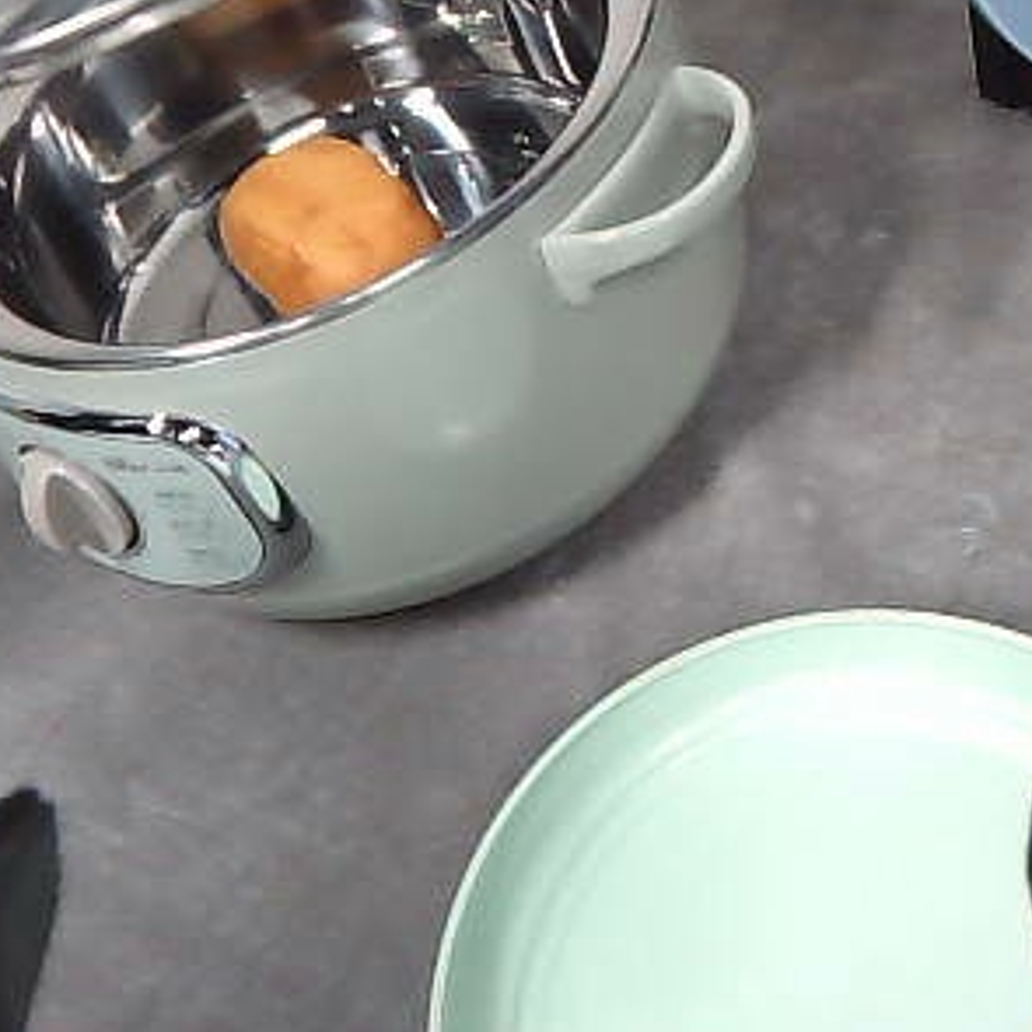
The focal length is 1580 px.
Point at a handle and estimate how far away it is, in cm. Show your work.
Pixel: (578, 253)
Edge pixels: (574, 302), (741, 91)
Apparent size = sqrt((741 - 574)**2 + (302 - 91)**2) = 269 px
Physical size ~ 7.2 cm
Distance from the camera = focal length * physical size / apparent size = 1580 * 7.2 / 269 = 42.3 cm
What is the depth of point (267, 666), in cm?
49.7
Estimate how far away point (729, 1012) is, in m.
0.378
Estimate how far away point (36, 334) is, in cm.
42.9
